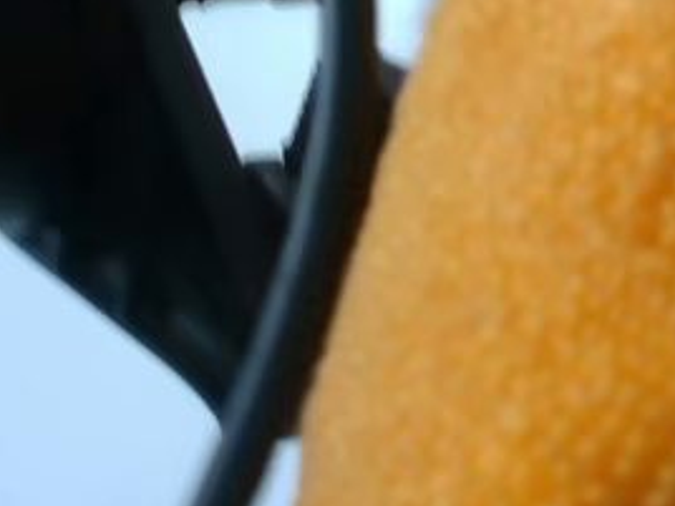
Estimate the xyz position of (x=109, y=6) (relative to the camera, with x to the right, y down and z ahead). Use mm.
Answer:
(-27, -30, 185)

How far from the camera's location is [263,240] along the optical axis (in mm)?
177

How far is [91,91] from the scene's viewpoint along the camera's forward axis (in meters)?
0.189

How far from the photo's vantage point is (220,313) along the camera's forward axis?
0.180 metres

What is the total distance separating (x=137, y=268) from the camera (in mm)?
191

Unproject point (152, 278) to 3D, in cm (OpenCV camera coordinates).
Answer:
(-2.3, 0.3, 18.9)

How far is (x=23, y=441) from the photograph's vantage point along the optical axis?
0.377 meters

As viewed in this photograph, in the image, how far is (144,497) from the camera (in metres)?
0.334

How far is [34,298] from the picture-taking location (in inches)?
14.76

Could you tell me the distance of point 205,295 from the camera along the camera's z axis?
18.3 centimetres

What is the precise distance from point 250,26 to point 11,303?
108 mm

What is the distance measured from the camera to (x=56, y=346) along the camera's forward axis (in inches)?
14.39

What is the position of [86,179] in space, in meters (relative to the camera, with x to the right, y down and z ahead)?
(-0.032, -0.009, 0.195)
